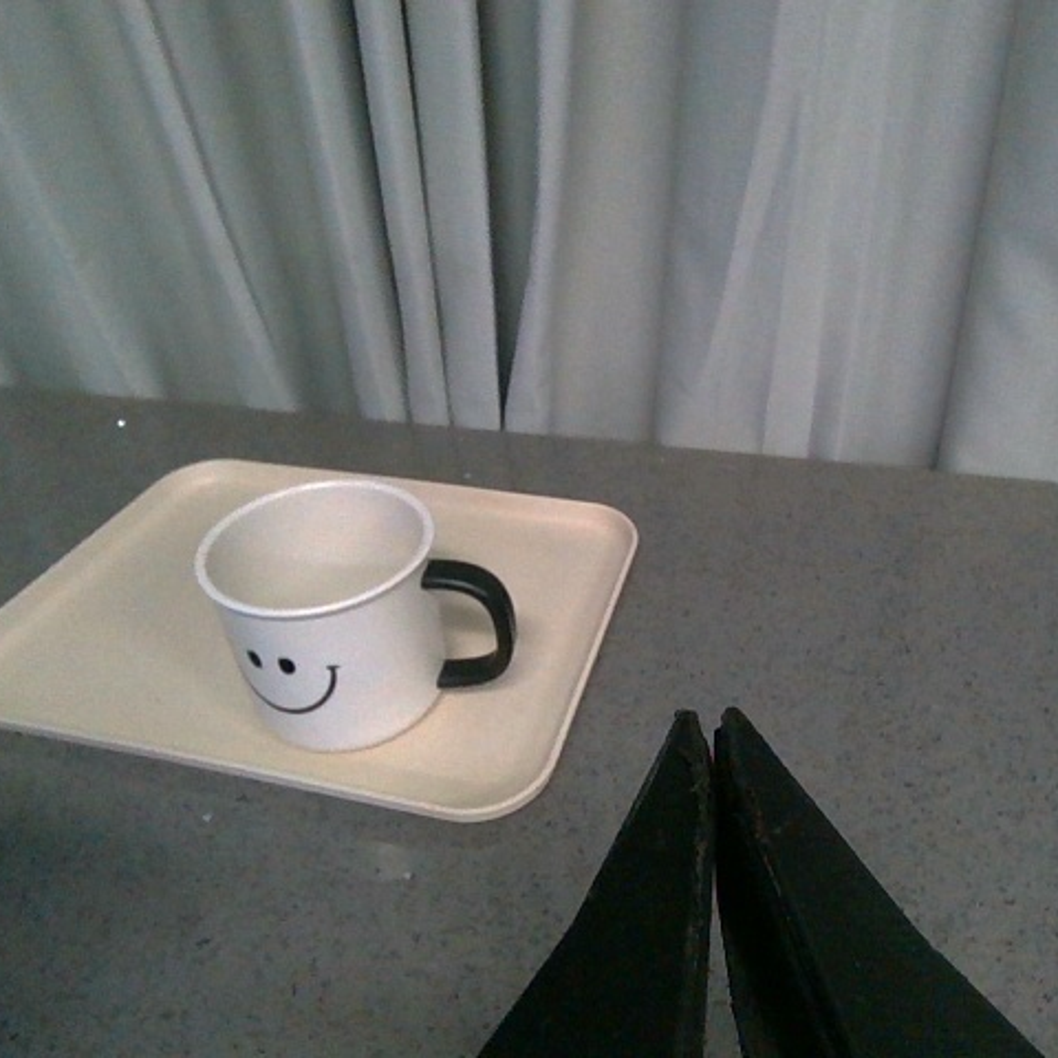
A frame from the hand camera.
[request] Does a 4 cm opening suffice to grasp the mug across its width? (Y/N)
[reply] N
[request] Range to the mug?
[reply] Estimated at 40.4 cm.
